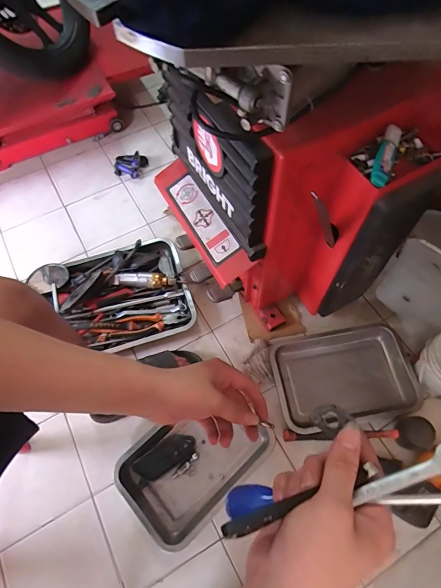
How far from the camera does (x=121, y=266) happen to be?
36.57 inches

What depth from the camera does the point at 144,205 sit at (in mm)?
1156

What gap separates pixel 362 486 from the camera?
10.40 inches

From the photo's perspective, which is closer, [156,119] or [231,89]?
[231,89]

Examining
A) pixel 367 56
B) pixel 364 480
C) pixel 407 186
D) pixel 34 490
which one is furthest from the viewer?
pixel 34 490

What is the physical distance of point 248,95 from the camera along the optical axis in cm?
39.8

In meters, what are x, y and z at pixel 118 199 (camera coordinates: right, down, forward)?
(-0.329, -0.306, 1.150)

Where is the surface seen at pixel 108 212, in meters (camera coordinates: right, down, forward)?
(-0.359, -0.260, 1.138)

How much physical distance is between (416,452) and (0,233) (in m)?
1.277

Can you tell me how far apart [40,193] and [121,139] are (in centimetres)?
34.8

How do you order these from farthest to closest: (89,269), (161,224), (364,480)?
(161,224) → (89,269) → (364,480)

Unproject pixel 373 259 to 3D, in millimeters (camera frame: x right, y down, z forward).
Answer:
(286, -65, 668)

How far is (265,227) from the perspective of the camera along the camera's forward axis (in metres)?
0.624

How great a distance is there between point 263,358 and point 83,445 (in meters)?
0.456

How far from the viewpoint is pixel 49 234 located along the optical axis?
3.709ft

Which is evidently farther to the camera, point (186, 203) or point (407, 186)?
point (186, 203)

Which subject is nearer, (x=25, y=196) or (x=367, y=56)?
(x=367, y=56)

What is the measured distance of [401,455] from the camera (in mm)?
759

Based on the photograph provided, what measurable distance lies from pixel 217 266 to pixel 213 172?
0.601 feet

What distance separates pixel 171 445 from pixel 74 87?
1.163m

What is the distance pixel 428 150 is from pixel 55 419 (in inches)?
35.75

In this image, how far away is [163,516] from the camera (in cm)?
73.7

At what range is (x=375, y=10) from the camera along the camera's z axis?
11.92 inches
